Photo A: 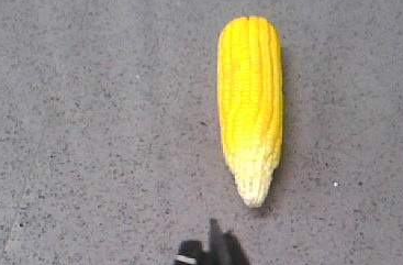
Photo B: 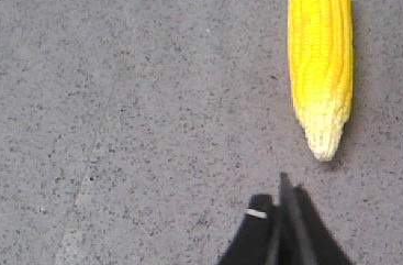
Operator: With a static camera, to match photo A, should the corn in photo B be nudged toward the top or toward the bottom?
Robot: Toward the bottom
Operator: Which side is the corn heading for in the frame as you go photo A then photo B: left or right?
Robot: Right
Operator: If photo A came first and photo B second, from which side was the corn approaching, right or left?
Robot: Left
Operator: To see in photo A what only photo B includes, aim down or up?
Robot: Down
